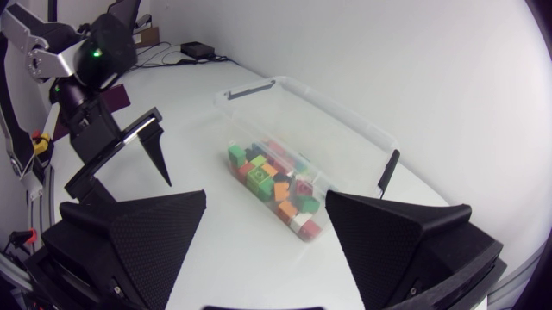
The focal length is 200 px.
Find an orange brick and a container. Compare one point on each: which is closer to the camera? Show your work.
Orange brick: pixel (282, 185), depth ≈ 28.6 cm
Container: pixel (307, 150), depth ≈ 40.9 cm
Comparison: 28.6 < 40.9
Closer: orange brick
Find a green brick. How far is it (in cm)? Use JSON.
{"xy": [236, 153], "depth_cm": 35.1}
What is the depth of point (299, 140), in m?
0.414
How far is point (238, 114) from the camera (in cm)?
26.4
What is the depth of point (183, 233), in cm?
7.4
